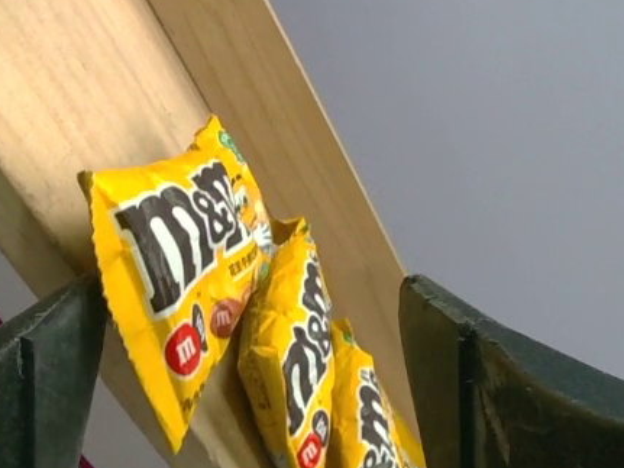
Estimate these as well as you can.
Operator: How far ahead of your fingertips is the packet at pixel [285, 320], counting only the way the gripper faces, in mm? No need to be exact.
Robot: about 20 mm
Operator: Is the packet at pixel [285, 320] to the gripper's left or to its right?
Robot: right
